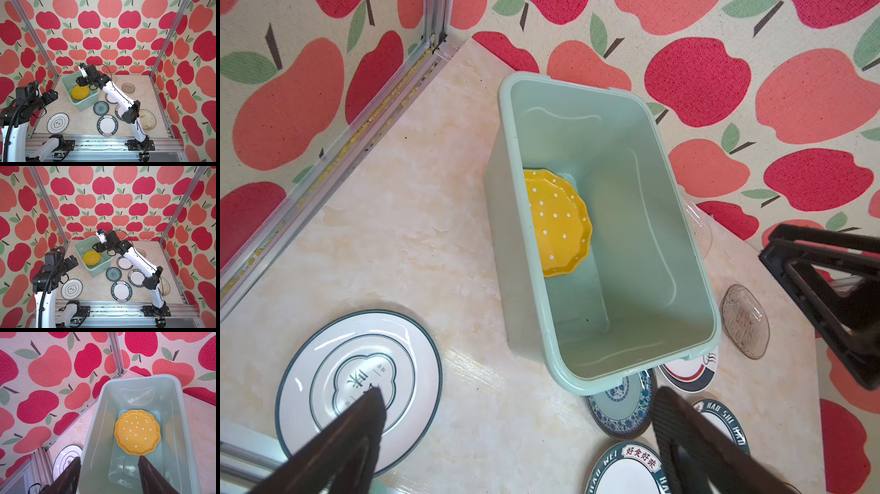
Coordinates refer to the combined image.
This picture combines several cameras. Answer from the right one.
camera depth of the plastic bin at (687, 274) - 39.4 cm
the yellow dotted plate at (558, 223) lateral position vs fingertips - 7.9 cm right
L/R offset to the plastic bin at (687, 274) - 24.3 cm right
